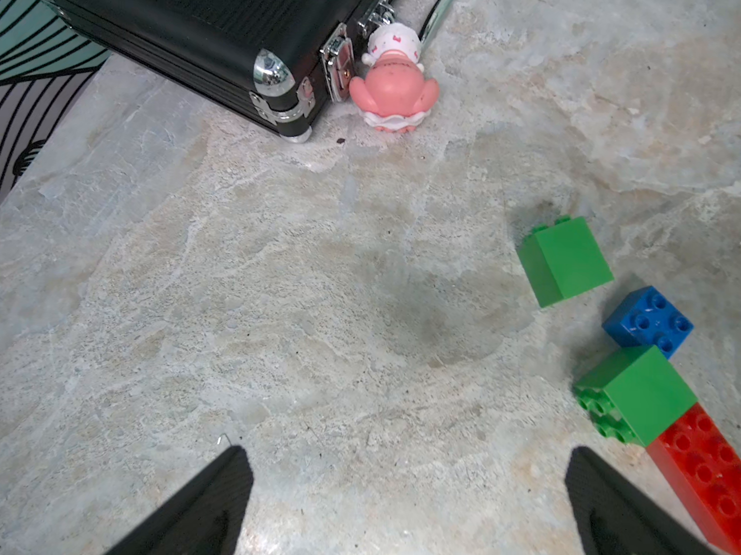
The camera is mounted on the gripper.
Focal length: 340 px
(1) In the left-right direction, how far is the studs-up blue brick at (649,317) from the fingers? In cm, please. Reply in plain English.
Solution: The arm's lateral step to align the jaws with the studs-up blue brick at (649,317) is 14.0cm right.
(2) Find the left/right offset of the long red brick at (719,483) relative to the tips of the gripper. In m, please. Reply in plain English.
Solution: I need to move sideways to line up with the long red brick at (719,483), and the move is 0.163m right.
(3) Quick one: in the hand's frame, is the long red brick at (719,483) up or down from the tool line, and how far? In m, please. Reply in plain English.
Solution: The gripper's vertical error to the long red brick at (719,483), expressed in its own frame, is 0.087m down.
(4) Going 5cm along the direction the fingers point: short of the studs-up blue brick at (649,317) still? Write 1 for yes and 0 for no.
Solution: 1
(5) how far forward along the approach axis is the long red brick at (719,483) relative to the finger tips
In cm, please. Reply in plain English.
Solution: The forward offset of the long red brick at (719,483) from the gripper's fingertips along the gripper's axis is 4.6cm.
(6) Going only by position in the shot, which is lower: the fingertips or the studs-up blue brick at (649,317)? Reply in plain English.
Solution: In the shot, the fingertips appear lower than the studs-up blue brick at (649,317).
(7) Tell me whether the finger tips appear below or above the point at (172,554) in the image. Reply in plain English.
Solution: In the image, the finger tips are above the point at (172,554).
